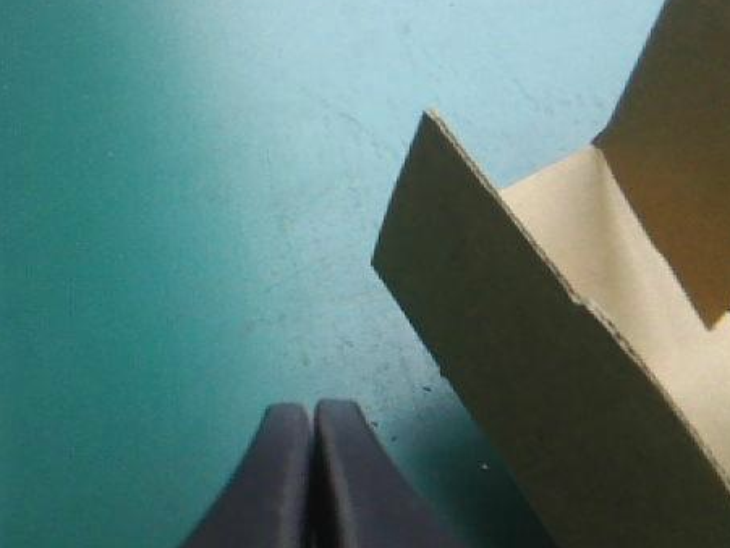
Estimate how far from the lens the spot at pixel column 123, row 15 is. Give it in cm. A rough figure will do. around 50 centimetres
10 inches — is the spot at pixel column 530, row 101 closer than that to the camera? no
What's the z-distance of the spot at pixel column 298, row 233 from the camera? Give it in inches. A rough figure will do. around 16 inches
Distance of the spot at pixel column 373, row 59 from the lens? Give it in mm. around 478 millimetres
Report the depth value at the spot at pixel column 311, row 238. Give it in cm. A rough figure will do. around 42 centimetres
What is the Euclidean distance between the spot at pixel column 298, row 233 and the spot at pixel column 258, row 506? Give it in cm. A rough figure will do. around 34 centimetres
